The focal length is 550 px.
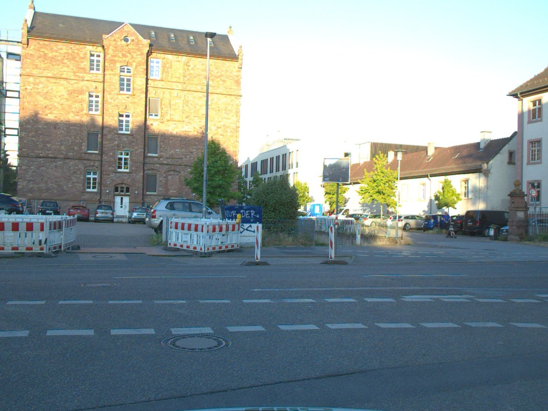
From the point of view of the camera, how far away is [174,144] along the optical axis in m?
58.6

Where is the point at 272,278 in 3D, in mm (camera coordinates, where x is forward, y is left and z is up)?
(11972, 29, -1516)

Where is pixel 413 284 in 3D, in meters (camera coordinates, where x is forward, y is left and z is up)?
(11.55, -2.88, -1.56)

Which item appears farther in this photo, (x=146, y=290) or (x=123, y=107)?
(x=123, y=107)

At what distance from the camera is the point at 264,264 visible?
16854 millimetres

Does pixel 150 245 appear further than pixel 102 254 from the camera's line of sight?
Yes

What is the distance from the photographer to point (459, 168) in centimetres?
5546

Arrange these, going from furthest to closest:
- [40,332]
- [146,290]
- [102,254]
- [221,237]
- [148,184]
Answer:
1. [148,184]
2. [221,237]
3. [102,254]
4. [146,290]
5. [40,332]

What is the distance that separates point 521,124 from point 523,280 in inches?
1546

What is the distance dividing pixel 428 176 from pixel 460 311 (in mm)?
54481

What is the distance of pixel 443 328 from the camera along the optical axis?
7.21 metres

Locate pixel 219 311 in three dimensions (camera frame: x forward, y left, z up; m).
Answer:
(7.76, 0.77, -1.41)

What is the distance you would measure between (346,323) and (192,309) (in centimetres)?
216

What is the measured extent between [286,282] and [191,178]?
43471 mm

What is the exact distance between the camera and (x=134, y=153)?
5671 centimetres

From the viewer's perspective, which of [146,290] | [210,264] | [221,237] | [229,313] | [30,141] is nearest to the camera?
[229,313]

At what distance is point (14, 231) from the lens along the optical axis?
1635cm

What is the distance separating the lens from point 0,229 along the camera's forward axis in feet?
53.2

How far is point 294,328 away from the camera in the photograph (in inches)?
269

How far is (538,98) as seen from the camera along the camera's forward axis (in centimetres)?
4652

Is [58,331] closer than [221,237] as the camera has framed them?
Yes

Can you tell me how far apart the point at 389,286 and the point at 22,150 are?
168 ft

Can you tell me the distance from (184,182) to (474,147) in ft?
100
